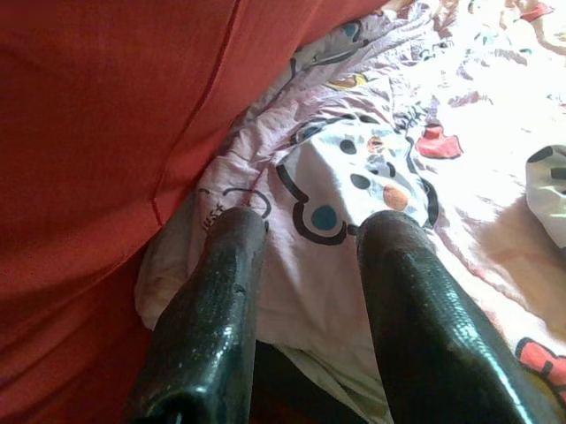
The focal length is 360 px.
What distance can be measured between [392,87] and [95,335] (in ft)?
1.52

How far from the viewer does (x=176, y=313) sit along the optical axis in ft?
0.20

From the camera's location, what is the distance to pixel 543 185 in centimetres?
30.4

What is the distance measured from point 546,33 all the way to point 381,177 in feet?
1.89

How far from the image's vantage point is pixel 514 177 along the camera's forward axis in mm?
381

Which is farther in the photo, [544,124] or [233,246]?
[544,124]

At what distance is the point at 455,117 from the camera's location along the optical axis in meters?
0.45

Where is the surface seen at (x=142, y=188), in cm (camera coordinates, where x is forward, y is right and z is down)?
(29.5, -11.6, -2.0)

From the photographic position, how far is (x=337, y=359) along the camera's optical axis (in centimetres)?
33.0

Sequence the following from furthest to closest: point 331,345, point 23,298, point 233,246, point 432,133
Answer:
point 432,133 > point 331,345 > point 23,298 > point 233,246

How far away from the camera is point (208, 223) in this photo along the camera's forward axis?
1.202ft

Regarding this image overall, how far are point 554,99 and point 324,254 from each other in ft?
1.52

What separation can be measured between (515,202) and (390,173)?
12.8cm

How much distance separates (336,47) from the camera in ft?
1.98

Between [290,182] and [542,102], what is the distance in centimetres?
42.0

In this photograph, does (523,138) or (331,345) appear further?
(523,138)

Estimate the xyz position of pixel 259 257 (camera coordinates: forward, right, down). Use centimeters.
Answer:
(8.7, -0.6, 1.1)

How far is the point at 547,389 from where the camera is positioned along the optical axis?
22.9 cm

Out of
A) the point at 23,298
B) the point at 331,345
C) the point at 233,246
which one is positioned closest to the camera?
the point at 233,246

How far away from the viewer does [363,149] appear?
15.15 inches

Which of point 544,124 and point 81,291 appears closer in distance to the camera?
point 81,291

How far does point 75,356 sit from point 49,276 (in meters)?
0.19

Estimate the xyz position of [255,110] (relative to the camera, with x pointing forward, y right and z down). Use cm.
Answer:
(50.1, -3.9, -14.4)
